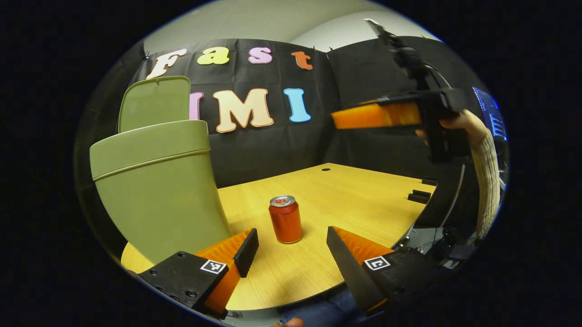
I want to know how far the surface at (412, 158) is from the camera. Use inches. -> Its depth is about 28.0 in.
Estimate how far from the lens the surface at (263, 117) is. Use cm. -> The surface at (263, 117) sits about 77.8 cm away.
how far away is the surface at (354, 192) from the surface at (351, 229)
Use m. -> 0.226 m or so.
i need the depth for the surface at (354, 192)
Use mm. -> 479 mm from the camera.
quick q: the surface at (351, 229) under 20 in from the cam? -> Yes
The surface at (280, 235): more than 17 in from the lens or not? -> No
